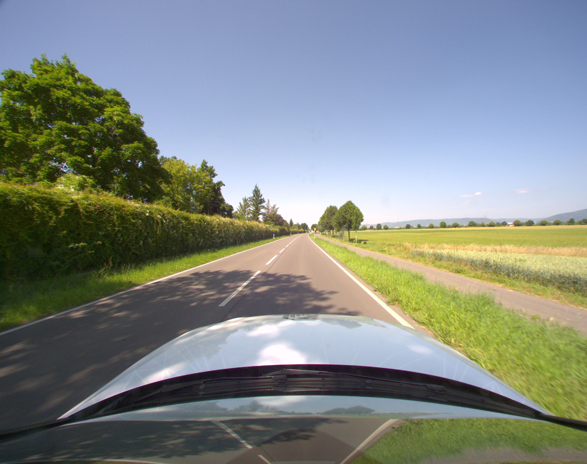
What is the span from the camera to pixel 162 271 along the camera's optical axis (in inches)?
340

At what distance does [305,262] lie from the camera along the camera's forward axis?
427 inches

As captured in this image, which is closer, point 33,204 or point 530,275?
point 33,204

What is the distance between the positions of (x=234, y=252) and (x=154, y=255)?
19.6 ft

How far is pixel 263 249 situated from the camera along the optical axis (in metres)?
20.2

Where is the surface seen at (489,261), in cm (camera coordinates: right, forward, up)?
(879, 1005, -138)

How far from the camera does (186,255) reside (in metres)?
13.7

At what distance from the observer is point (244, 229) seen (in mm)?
28352

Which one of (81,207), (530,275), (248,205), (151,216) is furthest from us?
(248,205)

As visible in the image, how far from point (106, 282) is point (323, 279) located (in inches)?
258

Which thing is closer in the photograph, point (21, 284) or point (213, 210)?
point (21, 284)

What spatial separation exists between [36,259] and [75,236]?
4.45 ft

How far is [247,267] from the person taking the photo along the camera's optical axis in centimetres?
980

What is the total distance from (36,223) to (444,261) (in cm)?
1823

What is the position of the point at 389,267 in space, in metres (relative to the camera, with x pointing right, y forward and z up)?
(3.52, 8.42, -1.41)

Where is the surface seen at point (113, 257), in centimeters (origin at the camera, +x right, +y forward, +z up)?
(-748, 894, -107)

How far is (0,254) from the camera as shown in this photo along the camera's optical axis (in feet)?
18.5

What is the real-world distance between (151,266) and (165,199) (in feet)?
22.5

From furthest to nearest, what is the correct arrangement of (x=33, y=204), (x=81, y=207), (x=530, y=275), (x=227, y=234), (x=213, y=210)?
(x=213, y=210) → (x=227, y=234) → (x=530, y=275) → (x=81, y=207) → (x=33, y=204)

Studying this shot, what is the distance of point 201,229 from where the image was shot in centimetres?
1617

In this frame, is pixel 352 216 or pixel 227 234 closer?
pixel 227 234

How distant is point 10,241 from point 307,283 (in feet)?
26.3

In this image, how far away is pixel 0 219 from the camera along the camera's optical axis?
221 inches
